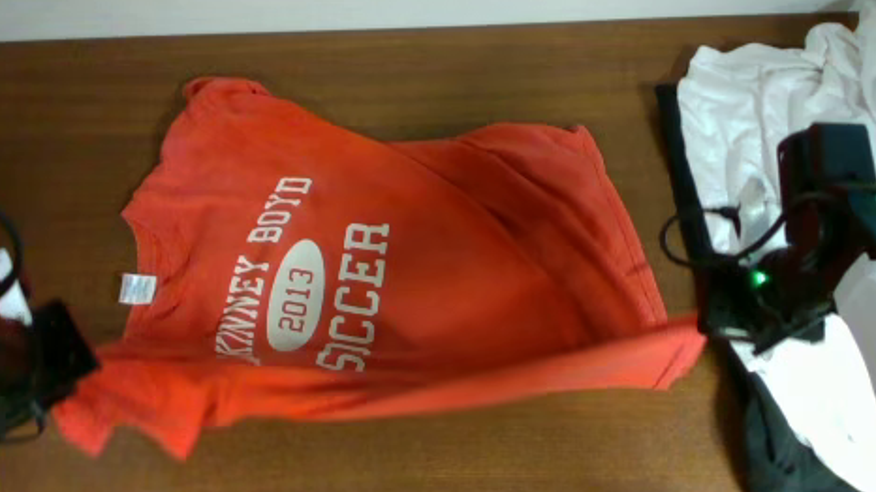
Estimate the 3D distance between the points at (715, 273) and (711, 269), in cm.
0.4
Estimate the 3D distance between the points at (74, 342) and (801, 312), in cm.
54.6
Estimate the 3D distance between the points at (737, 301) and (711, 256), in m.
0.042
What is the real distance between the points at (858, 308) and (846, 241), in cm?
4.2
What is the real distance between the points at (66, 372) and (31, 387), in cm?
3.2
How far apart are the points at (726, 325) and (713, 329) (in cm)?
1.1
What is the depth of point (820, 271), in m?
0.560
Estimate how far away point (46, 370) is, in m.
0.613
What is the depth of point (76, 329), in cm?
63.7
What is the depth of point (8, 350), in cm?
54.9
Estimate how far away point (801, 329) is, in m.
0.698
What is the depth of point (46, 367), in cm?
61.2
